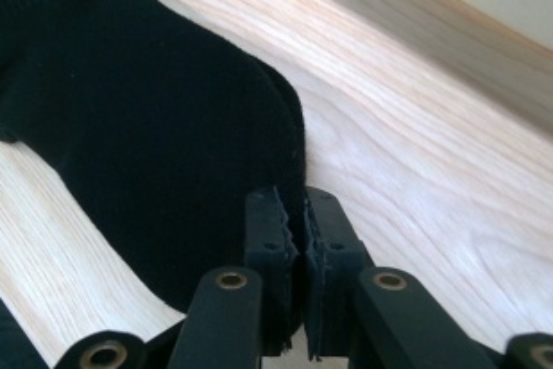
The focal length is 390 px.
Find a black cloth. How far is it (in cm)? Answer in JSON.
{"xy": [151, 111], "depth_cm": 13.5}
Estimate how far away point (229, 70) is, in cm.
12.5
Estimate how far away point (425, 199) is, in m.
0.13
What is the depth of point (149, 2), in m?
0.15
